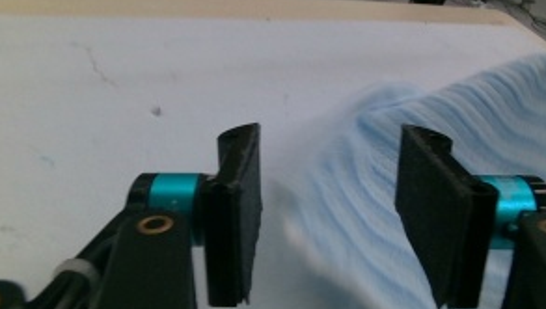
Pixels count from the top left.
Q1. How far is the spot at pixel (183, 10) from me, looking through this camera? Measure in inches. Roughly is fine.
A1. Around 12 in.

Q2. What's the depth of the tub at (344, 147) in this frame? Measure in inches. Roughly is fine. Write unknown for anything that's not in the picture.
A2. unknown

